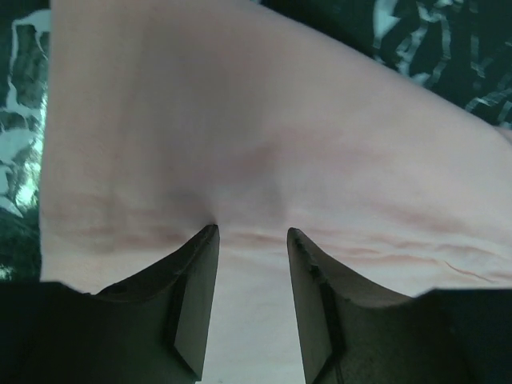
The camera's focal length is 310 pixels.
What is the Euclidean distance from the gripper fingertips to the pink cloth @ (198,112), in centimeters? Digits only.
6.2

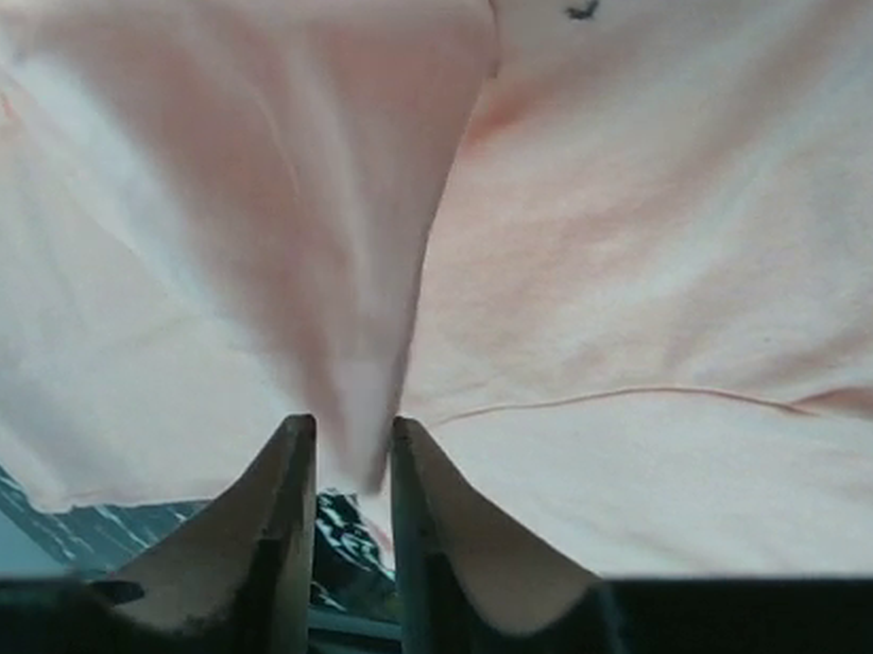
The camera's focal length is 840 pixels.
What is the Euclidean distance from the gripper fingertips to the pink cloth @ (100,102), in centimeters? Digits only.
12.9

